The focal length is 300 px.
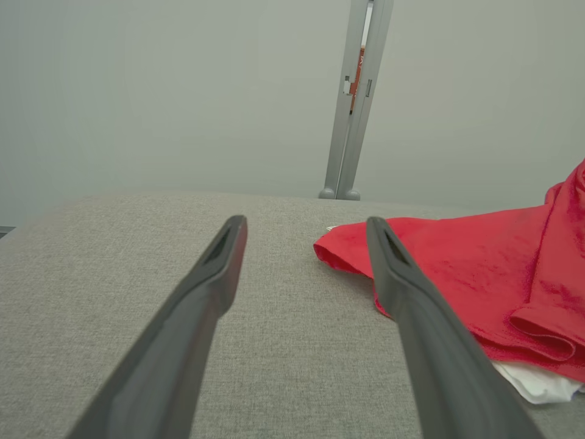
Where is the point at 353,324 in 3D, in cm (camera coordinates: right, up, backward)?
(4.8, -8.2, -23.5)

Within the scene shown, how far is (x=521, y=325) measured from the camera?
8.60 inches

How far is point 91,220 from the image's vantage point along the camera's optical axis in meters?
0.34

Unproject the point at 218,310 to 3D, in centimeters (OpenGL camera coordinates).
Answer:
(-2.0, -2.4, -8.0)

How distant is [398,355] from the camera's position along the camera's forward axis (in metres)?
0.21

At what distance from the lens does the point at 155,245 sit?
30.0 centimetres

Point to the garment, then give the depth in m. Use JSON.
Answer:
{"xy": [517, 268], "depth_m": 0.260}

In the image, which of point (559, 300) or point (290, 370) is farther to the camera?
point (559, 300)

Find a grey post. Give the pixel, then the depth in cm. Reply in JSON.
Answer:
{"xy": [355, 98], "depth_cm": 62.9}

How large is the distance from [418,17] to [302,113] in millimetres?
288

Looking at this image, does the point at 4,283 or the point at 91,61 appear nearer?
the point at 4,283

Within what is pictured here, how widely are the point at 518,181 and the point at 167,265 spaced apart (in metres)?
0.85

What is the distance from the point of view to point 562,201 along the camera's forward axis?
30.5 centimetres

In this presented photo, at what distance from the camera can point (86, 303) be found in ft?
0.77

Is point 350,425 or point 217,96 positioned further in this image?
point 217,96

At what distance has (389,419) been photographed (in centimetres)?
18.0

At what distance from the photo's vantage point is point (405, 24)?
0.56m

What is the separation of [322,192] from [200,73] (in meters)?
0.38

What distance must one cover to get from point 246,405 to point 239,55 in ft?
1.96
